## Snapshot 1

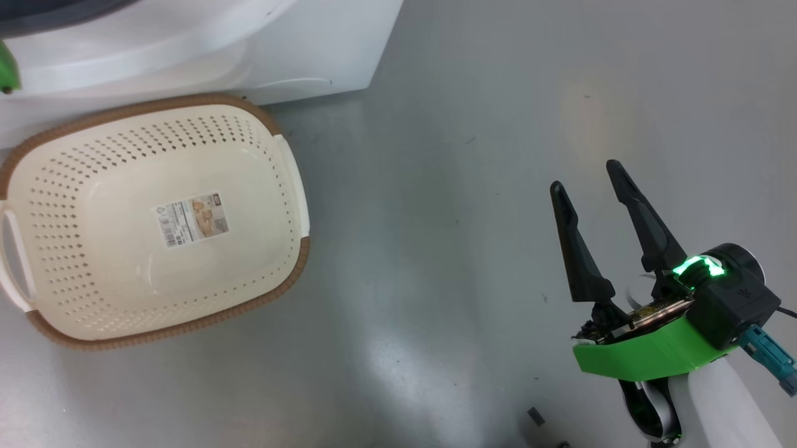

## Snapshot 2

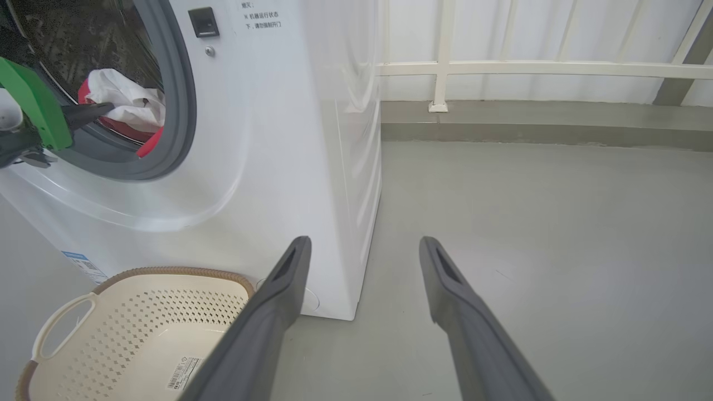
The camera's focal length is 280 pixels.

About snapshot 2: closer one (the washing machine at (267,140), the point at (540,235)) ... the washing machine at (267,140)
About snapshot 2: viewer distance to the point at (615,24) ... 32 inches
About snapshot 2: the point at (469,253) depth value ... 22 inches
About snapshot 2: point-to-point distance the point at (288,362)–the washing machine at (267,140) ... 14 inches
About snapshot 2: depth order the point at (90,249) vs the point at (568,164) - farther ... the point at (568,164)
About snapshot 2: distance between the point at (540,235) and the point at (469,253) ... 7 inches
